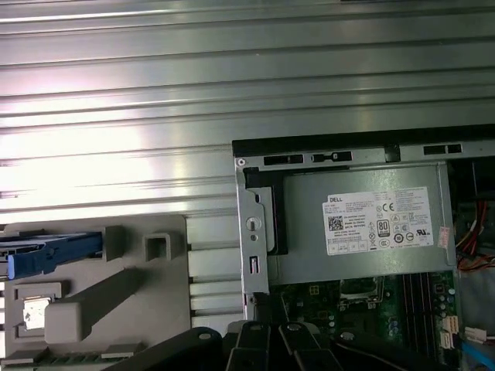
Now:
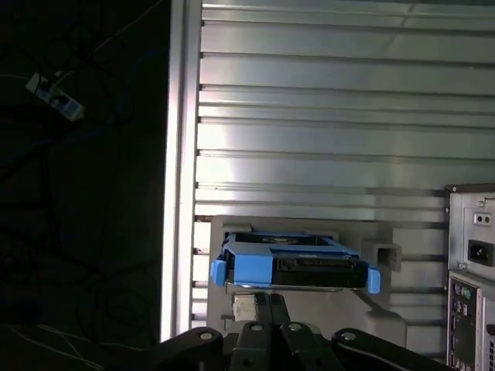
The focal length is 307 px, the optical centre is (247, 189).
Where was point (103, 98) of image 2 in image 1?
hidden
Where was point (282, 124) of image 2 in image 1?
[75, 128]
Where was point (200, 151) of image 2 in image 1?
[3, 161]
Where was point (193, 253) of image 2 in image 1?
out of view
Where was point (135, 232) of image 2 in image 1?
hidden
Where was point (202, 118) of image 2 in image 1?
[1, 129]
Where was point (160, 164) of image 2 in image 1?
hidden
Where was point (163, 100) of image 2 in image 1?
hidden
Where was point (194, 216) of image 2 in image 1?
out of view
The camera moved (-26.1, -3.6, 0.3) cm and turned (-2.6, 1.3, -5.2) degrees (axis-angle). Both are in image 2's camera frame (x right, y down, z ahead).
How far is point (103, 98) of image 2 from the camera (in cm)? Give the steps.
Same point in image 1: hidden, so can't triangulate
Estimated depth ≈ 120.2 cm
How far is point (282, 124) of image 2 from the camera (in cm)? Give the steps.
Same point in image 1: (75, 128)
Lens distortion: small
Corrected for the turn = (75, 128) rotated by (2.6, -1.3, 5.2) degrees = (71, 96)
Disparity in x = 71 − 282 = -211 px
Pixels from centre = 71 − 247 = -176 px
Depth = (focal length × move right − pixels from centre × move ahead) / disparity = (307 × (-26.1) − (-176) × 0.3) / (-211) = (-8012.7 − (-52.8)) / (-211) = -7959.9 / (-211) = 37.7 cm
